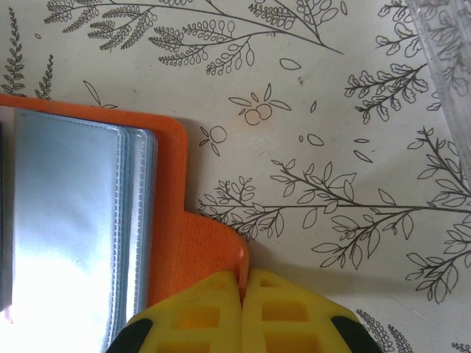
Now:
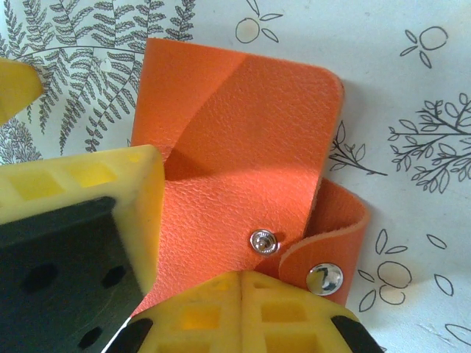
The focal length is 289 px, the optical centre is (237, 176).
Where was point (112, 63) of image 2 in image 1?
out of view
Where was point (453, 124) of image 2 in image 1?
[238, 199]
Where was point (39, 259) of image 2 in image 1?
out of view
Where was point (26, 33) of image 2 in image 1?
out of view
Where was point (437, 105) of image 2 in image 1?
[226, 184]
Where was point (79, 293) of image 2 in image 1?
out of view
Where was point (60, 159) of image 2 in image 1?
moved
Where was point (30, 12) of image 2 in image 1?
out of view
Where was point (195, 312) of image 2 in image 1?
moved
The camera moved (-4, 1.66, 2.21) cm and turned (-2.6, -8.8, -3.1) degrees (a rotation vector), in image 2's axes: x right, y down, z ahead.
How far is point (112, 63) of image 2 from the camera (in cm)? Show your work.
In image 1: out of view, so can't triangulate
Depth by eye ≈ 12.2 cm
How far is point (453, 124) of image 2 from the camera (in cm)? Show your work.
In image 1: (238, 199)
Lens distortion: small
Without the rotation = (238, 199) rotated by (2.6, 8.8, 3.1) degrees = (282, 187)
Parallax in x = 282 - 453 = -171 px
Pixels from centre = 282 - 237 = 45 px
Depth = (focal length * move right - pixels from centre * move ahead) / parallax = (289 * (-4) - 45 * 2.21) / (-171) = (-1156 - 99.45) / (-171) = -1255.45 / (-171) = 7.3 cm
